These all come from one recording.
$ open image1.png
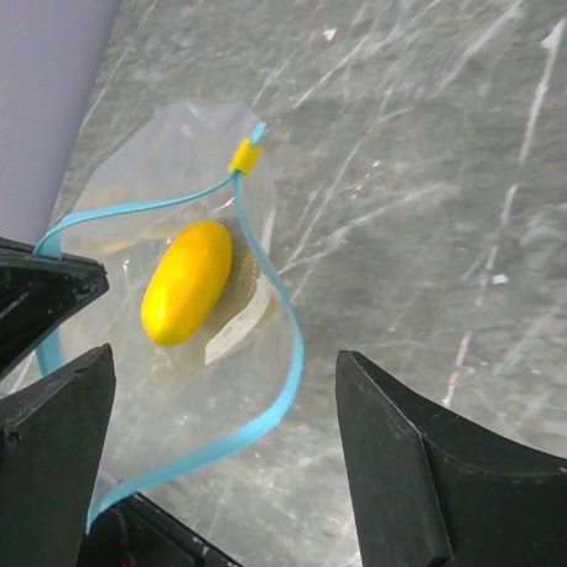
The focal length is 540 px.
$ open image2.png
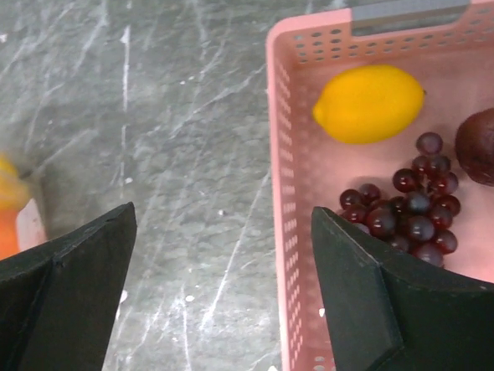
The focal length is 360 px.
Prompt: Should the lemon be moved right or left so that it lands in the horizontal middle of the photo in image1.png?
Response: right

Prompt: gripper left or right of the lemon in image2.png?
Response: left

